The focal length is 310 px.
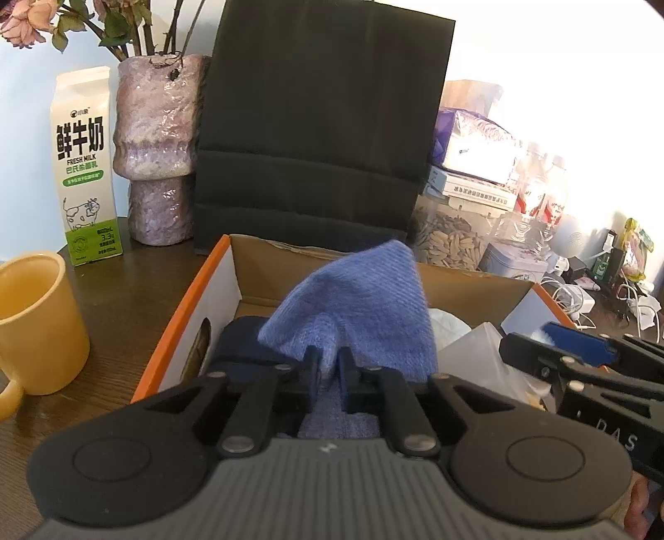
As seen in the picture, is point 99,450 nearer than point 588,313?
Yes

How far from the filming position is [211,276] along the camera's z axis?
0.701 feet

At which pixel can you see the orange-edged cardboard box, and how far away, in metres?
(215, 294), 0.223 metres

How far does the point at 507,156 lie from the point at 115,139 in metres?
0.458

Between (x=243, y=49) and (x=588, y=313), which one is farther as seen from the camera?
(x=588, y=313)

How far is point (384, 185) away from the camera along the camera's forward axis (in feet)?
1.095

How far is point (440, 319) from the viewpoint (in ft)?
0.904

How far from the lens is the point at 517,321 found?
0.302 m

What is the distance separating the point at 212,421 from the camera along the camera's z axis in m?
0.071

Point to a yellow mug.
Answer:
[37, 319]

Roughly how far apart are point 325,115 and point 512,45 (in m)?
0.357

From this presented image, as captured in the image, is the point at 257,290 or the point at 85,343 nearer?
the point at 85,343

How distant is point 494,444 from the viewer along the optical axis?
53 mm

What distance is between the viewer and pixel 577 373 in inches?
3.92

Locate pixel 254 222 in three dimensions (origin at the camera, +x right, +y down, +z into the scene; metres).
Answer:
(-0.089, -0.064, 0.353)

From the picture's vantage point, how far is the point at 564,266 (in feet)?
1.584

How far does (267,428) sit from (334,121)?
307 mm

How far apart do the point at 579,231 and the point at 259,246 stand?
0.553m

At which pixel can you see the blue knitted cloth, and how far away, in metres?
(357, 307), 0.148 metres

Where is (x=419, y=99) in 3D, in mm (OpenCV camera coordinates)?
(95, -187, 278)
